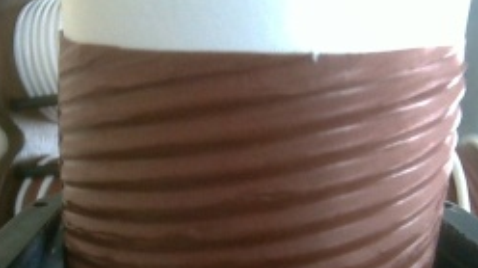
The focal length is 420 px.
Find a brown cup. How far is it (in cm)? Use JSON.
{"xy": [263, 214], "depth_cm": 5.6}
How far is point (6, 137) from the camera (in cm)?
23.9
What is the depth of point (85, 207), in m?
0.065
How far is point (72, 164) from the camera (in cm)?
6.6
